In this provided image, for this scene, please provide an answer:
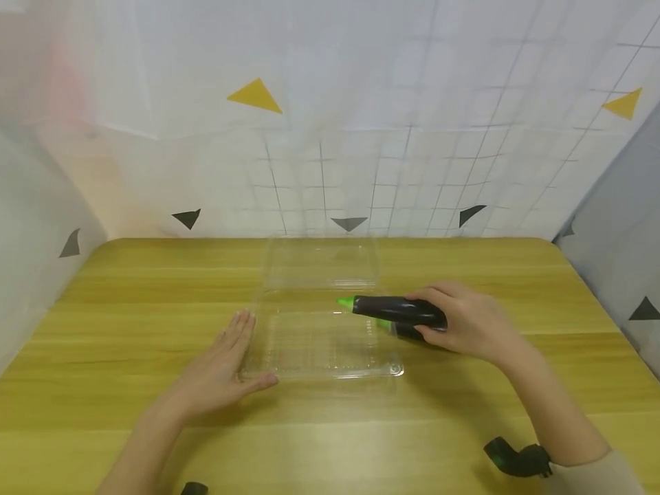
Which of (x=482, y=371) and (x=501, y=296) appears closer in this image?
(x=482, y=371)

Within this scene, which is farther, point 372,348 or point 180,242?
point 180,242

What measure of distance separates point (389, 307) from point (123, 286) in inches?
19.51

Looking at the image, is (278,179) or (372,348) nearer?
(372,348)

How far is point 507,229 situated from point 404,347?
404mm

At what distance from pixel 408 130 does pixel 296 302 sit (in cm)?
38.0

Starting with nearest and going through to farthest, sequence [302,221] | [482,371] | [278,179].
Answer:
[482,371] < [278,179] < [302,221]

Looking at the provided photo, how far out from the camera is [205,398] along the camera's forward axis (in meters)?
0.390

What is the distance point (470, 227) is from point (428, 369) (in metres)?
0.377

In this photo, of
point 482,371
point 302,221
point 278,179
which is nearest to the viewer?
point 482,371

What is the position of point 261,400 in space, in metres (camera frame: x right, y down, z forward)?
(-0.098, 0.242, 0.471)

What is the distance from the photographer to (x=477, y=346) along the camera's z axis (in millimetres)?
351

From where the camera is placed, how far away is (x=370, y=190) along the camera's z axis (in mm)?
633

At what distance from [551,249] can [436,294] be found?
0.510 meters

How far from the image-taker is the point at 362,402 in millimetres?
468

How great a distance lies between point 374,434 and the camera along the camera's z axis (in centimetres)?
43.6

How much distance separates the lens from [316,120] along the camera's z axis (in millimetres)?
502

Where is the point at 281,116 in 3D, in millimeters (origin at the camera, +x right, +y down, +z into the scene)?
(-72, -217, 496)

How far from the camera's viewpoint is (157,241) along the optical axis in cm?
73.6

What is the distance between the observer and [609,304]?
0.598m

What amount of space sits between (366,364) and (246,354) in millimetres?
186

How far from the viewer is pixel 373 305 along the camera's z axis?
44.4 cm

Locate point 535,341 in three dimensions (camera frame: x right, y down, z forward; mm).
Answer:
(363, 184, 554)
